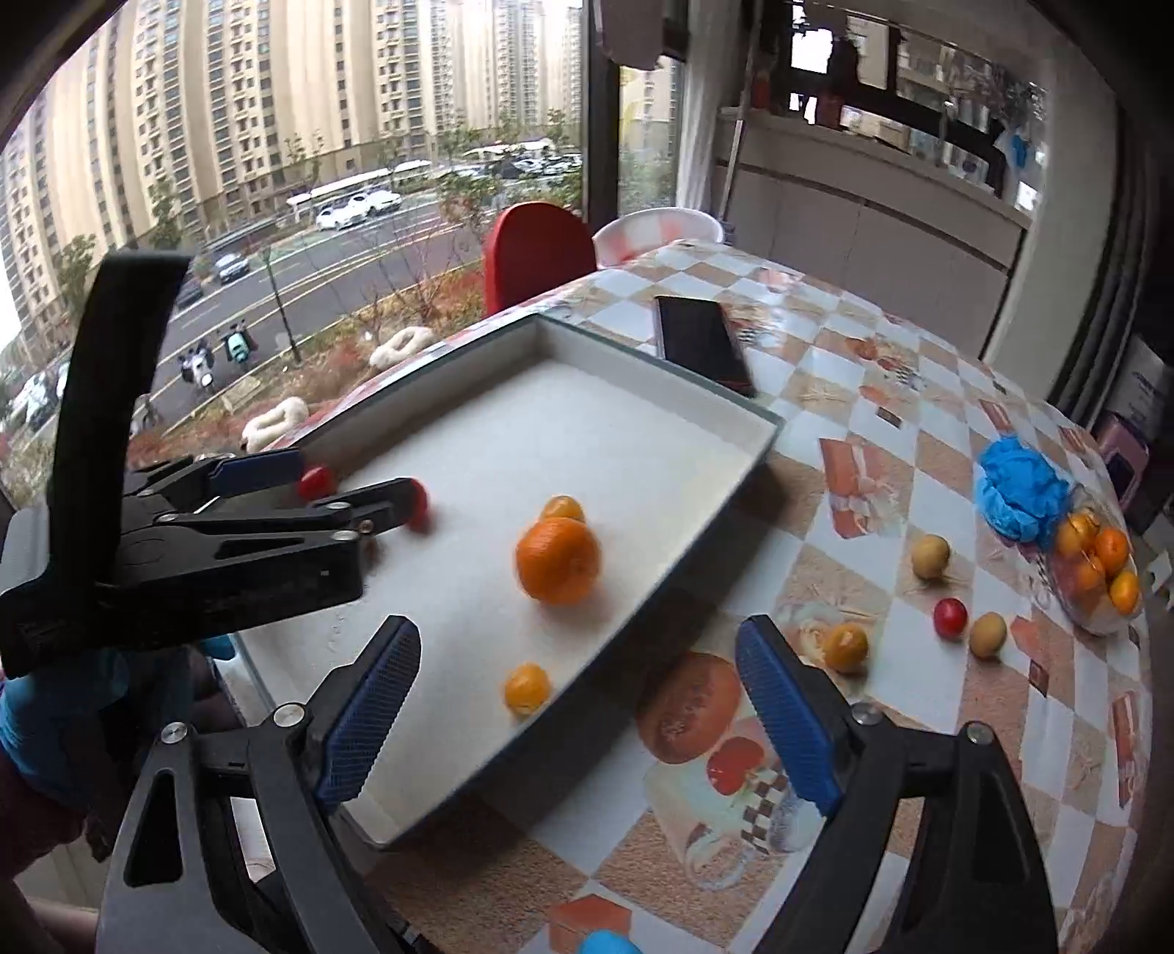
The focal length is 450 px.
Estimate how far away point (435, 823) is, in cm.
13.6
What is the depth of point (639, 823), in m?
0.14
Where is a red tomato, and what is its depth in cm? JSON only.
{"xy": [947, 614], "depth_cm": 17.5}
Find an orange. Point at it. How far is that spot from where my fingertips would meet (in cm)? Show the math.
Where the fingertips would meet: at (579, 625), depth ~ 12.9 cm
Orange: at (556, 558), depth ~ 17.6 cm
Ahead = object depth - fingertip depth = 17.6 - 12.9 = 4.7 cm
Right of the fingertips ~ -0.9 cm
Down from the fingertips ~ -1.4 cm
Total distance = sqrt(ahead**2 + right**2 + down**2) = sqrt(4.7**2 + (-0.9)**2 + (-1.4)**2) = 5.0 cm
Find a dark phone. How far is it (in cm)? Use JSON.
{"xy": [695, 339], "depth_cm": 36.4}
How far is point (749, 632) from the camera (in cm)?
10.2
